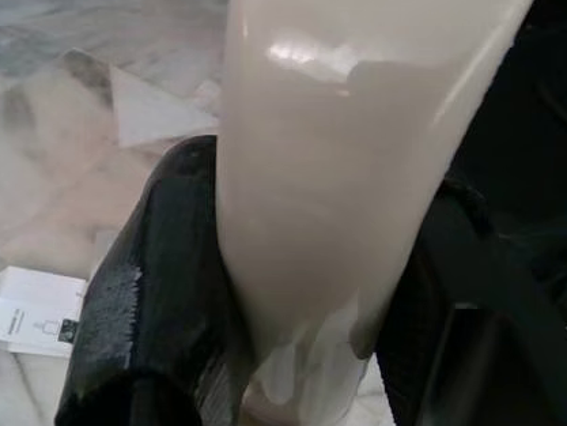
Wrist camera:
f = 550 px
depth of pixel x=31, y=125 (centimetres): 104.3
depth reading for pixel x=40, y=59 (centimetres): 116.5
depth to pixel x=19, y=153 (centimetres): 99.9
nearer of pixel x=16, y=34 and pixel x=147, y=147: pixel x=147, y=147
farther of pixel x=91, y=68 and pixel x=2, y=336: pixel x=91, y=68
